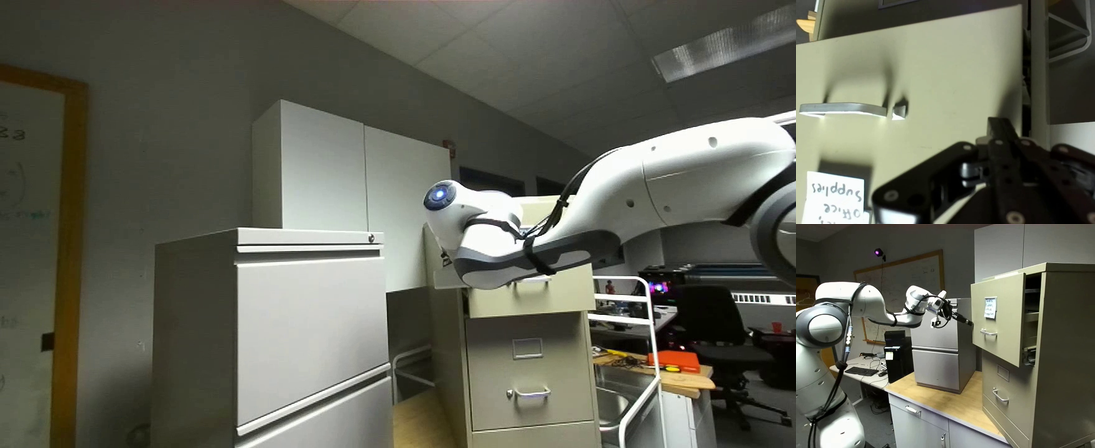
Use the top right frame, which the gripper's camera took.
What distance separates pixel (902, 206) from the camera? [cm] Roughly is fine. 8 cm.
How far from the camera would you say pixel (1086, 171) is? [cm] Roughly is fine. The depth is 11 cm.
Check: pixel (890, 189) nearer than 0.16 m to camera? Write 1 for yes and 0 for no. 1
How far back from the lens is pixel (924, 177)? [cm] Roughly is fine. Depth: 10 cm.
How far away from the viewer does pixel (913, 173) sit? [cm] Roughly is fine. Pixel (913, 173) sits about 10 cm away.
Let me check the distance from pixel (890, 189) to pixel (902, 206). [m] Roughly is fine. Estimated: 0.01 m.
